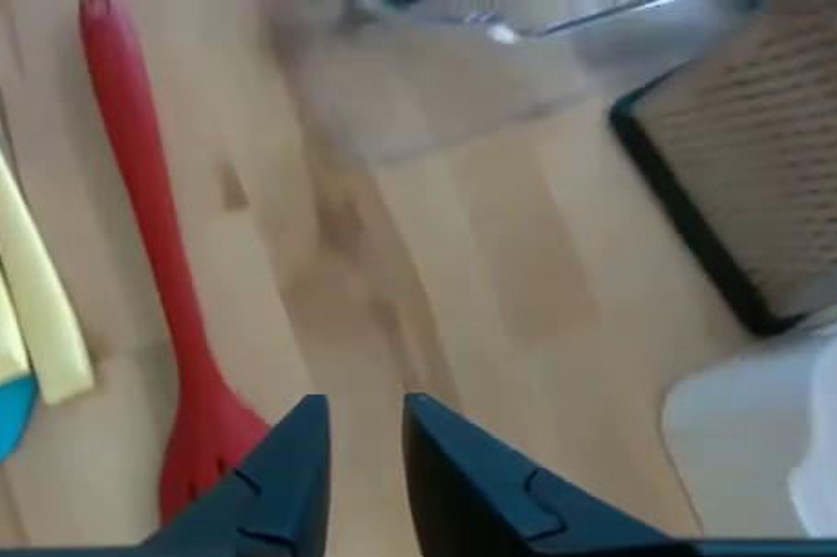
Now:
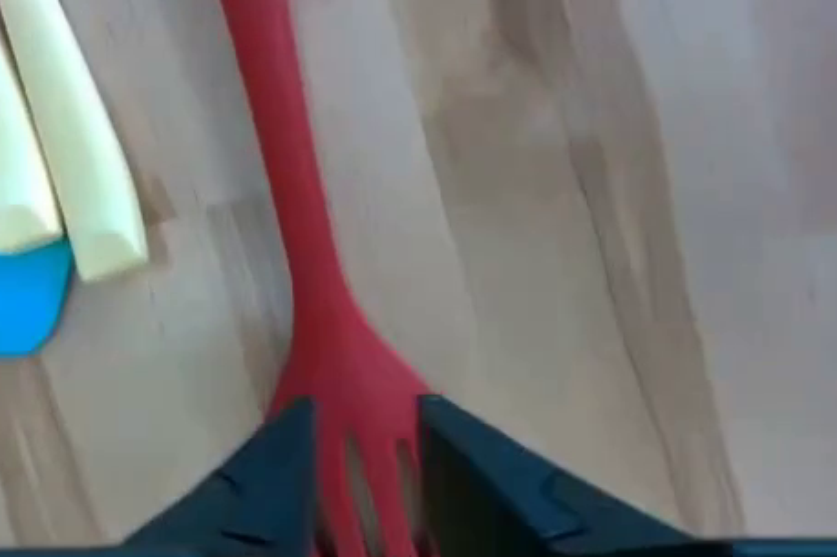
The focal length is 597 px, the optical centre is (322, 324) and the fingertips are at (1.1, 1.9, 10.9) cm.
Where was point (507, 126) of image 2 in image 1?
[333, 294]
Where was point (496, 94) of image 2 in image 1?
[324, 274]
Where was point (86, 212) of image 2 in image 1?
[50, 353]
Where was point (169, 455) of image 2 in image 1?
[100, 535]
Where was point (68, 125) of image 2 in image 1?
[37, 293]
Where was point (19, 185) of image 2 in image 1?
out of view
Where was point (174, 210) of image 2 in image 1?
[109, 353]
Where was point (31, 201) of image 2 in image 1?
[9, 348]
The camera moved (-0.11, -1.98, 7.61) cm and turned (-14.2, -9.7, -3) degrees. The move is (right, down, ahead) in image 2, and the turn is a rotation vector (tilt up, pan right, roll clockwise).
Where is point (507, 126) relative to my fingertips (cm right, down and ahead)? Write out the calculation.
Match in image 1: (333, 294)
Lens distortion: small
With the camera's turn undone = (333, 294) rotated by (14.2, 9.7, 3) degrees = (444, 142)
Parallax in x = 444 - 507 = -63 px
Pixels from centre = 444 - 322 = 122 px
Depth = (focal length × move right - pixels from centre × move ahead) / parallax = (597 × (-0.11) - 122 × 7.61) / (-63) = (-65.67 - 928.42) / (-63) = -994.09 / (-63) = 15.8 cm
Right of the camera = (x - centre x) × depth / focal length = (507 - 322) × 15.8 / 597 = 4.9 cm
Down from the camera = (y - centre y) × depth / focal length = (126 - 324) × 15.8 / 597 = -5.2 cm
Offset = (right, down, depth) - fingertips = (4.9, -5.2, 15.8) - (1.1, 1.9, 10.9) = (3.8, -7.1, 4.9) cm
Between the fingers? no
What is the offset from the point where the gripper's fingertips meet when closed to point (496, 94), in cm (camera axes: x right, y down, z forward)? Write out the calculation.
Match in image 1: (324, 274)
Lens distortion: small
With the camera's turn undone = (324, 274) rotated by (14.2, 9.7, 3) degrees = (436, 119)
Parallax in x = 436 - 496 = -60 px
Pixels from centre = 436 - 322 = 114 px
Depth = (focal length × move right - pixels from centre × move ahead) / parallax = (597 × (-0.11) - 114 × 7.61) / (-60) = (-65.67 - 867.54) / (-60) = -933.21 / (-60) = 15.6 cm
Right of the camera = (x - centre x) × depth / focal length = (496 - 322) × 15.6 / 597 = 4.5 cm
Down from the camera = (y - centre y) × depth / focal length = (94 - 324) × 15.6 / 597 = -6.0 cm
Offset = (right, down, depth) - fingertips = (4.5, -6.0, 15.6) - (1.1, 1.9, 10.9) = (3.4, -7.9, 4.7) cm
Between the fingers? no
